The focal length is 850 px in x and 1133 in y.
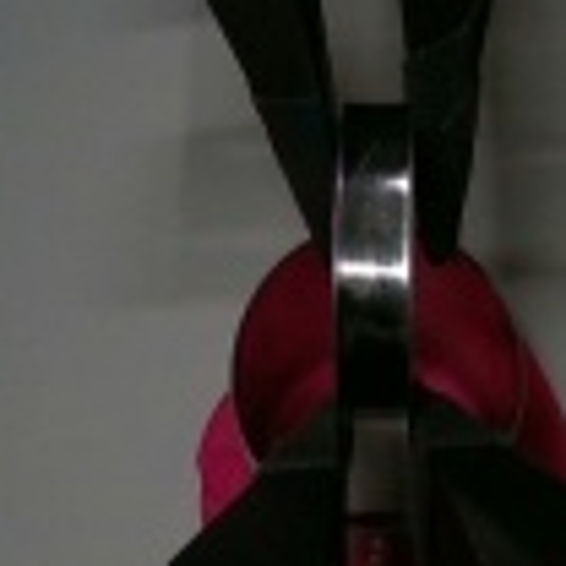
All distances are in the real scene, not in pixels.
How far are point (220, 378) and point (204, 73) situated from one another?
87 mm

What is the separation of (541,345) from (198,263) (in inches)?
3.51

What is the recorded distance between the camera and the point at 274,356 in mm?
171

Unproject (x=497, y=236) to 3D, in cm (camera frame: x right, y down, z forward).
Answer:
(5.6, -0.9, 22.0)

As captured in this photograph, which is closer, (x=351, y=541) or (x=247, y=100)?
(x=351, y=541)

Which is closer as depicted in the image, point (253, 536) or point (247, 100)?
point (253, 536)

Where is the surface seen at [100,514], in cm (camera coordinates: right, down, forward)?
(-4.0, 3.9, 19.3)

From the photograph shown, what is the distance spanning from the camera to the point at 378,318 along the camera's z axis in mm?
120

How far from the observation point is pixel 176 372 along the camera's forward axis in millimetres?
210

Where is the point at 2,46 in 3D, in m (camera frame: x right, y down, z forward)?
(-0.089, -0.057, 0.280)

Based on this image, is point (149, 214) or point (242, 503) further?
point (149, 214)

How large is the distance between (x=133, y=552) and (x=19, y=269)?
7.4cm

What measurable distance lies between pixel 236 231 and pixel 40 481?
7.0cm

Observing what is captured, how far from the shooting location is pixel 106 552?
7.41 inches

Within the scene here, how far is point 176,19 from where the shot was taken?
0.278 m

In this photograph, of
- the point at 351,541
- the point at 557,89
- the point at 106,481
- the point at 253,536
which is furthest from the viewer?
the point at 557,89

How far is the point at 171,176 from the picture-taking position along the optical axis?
24.3cm

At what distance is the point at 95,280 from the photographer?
22.7cm

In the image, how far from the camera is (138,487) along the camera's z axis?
7.68 inches

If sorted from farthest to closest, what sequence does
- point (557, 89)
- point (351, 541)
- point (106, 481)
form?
1. point (557, 89)
2. point (106, 481)
3. point (351, 541)

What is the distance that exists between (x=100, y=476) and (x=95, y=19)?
13.0 cm

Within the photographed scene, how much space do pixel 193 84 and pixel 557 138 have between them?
10.9 cm

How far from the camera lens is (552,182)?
0.227 meters
